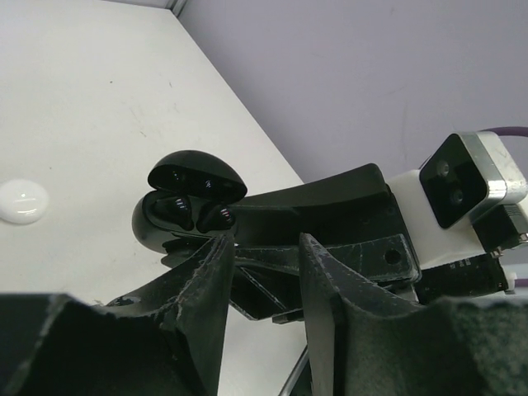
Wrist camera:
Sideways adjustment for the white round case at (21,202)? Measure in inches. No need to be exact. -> left by 10
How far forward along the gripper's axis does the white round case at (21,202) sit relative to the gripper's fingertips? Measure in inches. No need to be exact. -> 5
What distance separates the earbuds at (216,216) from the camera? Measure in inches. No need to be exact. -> 6
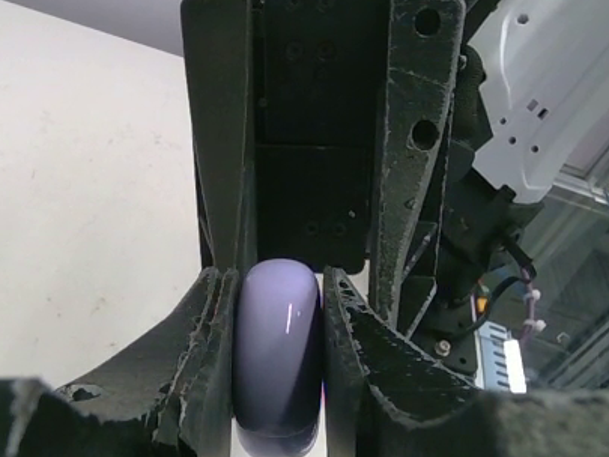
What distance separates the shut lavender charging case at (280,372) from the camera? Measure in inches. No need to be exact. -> 5
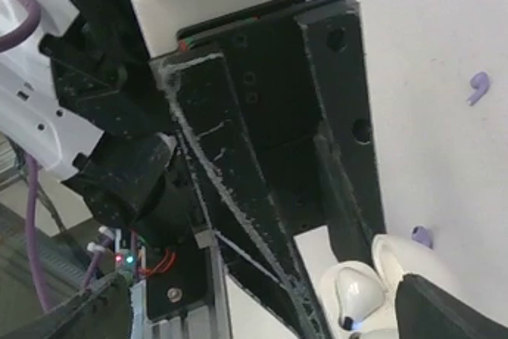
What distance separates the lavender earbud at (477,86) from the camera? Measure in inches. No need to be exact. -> 20
